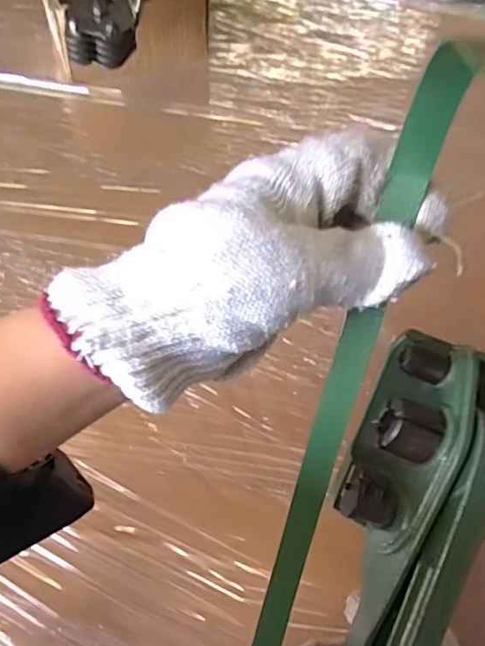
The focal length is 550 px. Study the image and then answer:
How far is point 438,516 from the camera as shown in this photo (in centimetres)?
28.3

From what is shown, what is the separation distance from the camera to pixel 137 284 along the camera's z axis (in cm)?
20.7

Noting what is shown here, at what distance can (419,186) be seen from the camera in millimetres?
238

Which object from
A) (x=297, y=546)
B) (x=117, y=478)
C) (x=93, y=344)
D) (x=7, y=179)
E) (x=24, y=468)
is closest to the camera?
(x=93, y=344)

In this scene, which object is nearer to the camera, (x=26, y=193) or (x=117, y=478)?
(x=117, y=478)

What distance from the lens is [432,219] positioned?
0.803 ft

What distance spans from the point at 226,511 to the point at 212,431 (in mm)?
73

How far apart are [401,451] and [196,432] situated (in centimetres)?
22.2

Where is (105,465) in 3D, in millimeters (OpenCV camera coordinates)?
(-116, 121, 440)

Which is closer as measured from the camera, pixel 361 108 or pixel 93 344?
pixel 93 344

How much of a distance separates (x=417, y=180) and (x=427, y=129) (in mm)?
19

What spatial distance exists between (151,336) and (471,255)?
0.46 meters

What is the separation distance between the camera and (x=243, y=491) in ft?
1.45

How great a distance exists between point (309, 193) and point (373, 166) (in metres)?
0.03

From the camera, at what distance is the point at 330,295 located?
0.23 metres

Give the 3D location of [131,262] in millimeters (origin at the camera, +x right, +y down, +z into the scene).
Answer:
(-43, -21, 214)

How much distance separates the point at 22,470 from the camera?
22.2 centimetres

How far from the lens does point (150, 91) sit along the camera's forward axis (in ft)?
2.62

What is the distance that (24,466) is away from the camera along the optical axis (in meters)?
0.22

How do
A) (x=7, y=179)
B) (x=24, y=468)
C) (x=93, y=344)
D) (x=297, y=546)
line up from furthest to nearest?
(x=7, y=179) → (x=297, y=546) → (x=24, y=468) → (x=93, y=344)

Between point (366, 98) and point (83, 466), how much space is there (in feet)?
1.92

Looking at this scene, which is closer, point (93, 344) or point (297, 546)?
point (93, 344)

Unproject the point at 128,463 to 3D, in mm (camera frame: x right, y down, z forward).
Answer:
(-97, 120, 446)
